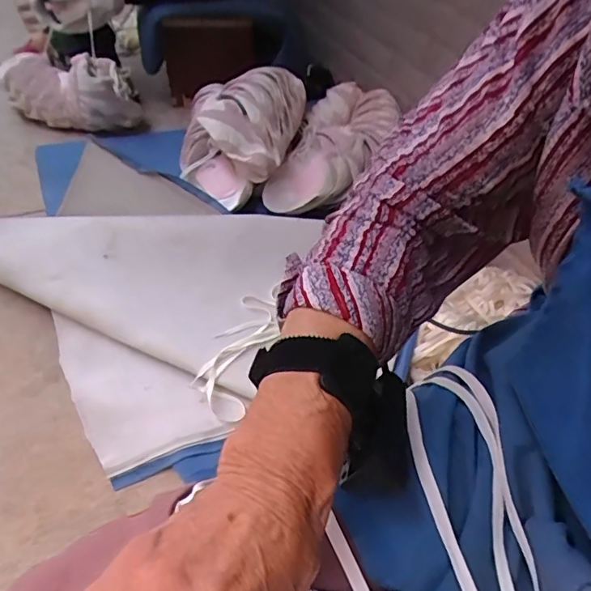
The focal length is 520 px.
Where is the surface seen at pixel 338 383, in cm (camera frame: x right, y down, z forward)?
(2.1, 4.2, 24.9)

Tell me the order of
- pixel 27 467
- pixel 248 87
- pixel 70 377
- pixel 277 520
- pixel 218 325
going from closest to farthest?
pixel 277 520 → pixel 27 467 → pixel 70 377 → pixel 218 325 → pixel 248 87

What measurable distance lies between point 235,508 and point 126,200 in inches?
36.71

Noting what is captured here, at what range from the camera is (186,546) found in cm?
19.5

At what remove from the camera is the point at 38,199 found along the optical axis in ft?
4.112

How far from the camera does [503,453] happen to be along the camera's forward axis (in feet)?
1.095

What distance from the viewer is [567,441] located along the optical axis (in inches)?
10.74

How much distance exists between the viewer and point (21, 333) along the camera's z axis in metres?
0.908

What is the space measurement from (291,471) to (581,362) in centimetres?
15.2

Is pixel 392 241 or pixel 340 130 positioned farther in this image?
pixel 340 130

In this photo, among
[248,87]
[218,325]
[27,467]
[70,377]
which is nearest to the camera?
[27,467]

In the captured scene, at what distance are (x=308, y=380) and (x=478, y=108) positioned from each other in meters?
0.161

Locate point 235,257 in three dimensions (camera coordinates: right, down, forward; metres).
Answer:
(-0.116, -0.074, 0.996)

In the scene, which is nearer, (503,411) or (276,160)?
(503,411)

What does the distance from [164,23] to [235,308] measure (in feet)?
2.721

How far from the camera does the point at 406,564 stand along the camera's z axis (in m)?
0.306

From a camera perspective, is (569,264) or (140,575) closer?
(140,575)

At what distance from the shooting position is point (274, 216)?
3.389ft

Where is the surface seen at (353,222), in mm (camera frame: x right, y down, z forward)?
(34, -43, 301)

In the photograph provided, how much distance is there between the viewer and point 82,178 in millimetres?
938

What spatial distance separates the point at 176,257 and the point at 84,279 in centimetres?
16.3

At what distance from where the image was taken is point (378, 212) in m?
0.295

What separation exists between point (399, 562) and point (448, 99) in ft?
0.868
